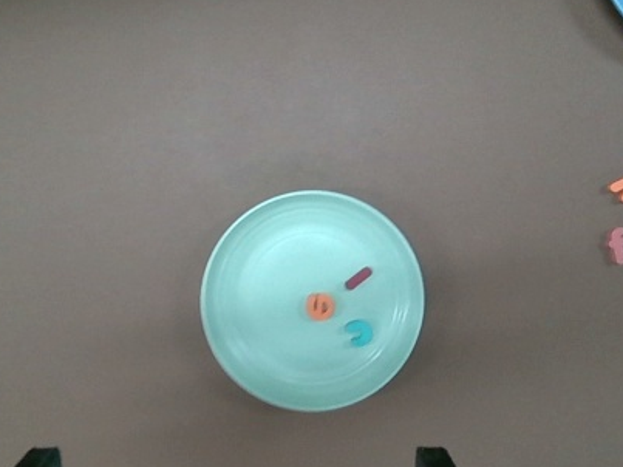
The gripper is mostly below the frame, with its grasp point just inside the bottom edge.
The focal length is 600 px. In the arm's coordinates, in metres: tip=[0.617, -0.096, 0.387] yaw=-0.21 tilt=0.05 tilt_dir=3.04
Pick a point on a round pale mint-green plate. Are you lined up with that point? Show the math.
Round pale mint-green plate: pixel (299, 243)
Spot straight below the gripper: (288, 262)
Gap right in the picture ≈ 0.011 m
Gap up in the picture ≈ 0.017 m
Picture right, in the arm's axes = (cos(yaw), sin(yaw)) = (cos(-0.21), sin(-0.21)) = (0.978, -0.208)
Picture up, in the arm's axes = (-sin(yaw), cos(yaw)) = (0.208, 0.978)
Move = gap right · picture right + gap up · picture up = 0.011 · (0.978, -0.208) + 0.017 · (0.208, 0.978) = (0.014, 0.014) m
Target = tip + move = (0.617, -0.096) + (0.014, 0.014) = (0.631, -0.082) m
Length of the move = √(0.014² + 0.014²) = 0.01980 m
Lined up (within 0.02 m)? 0.01980 < 0.02, so yes
